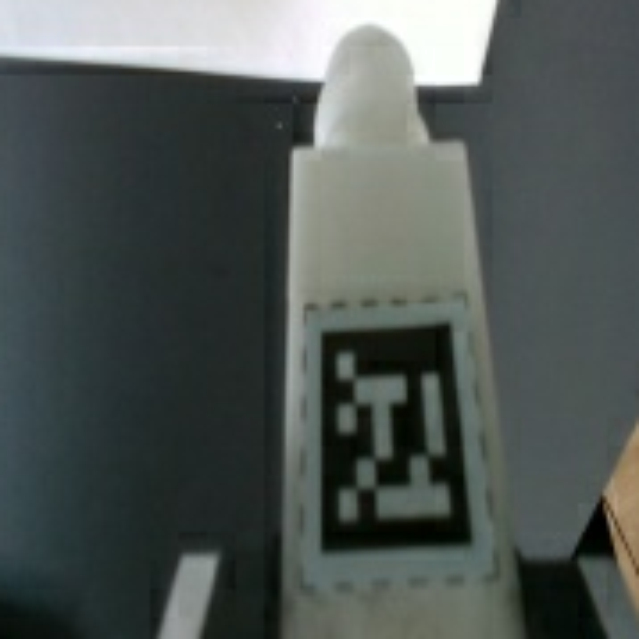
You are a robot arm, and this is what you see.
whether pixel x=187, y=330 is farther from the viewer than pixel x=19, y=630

no

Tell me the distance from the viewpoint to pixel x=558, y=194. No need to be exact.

233 millimetres

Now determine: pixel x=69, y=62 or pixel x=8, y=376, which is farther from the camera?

pixel x=8, y=376

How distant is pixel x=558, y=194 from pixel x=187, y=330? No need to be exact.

167 millimetres

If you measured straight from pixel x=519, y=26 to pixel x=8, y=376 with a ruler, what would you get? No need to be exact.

237 millimetres

